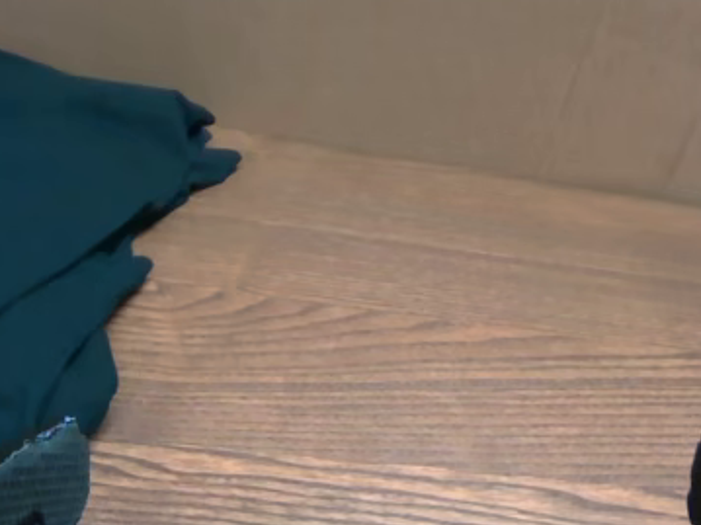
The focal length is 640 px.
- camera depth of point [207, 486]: 28.4cm
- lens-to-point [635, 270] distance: 50.8cm
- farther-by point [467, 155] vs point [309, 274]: 18.7cm
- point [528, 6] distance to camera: 52.5cm
